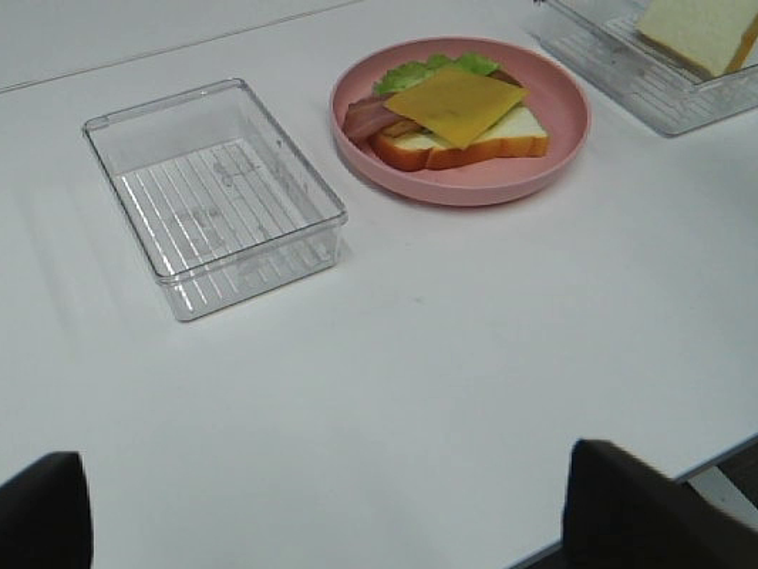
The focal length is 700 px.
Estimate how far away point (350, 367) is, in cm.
44.0
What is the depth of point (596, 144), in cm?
58.6
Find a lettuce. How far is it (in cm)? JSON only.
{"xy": [406, 74], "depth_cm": 60.8}
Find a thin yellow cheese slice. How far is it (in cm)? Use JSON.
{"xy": [457, 103], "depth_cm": 56.7}
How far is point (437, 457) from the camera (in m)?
0.398
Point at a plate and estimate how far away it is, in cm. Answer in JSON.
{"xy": [494, 181], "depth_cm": 54.9}
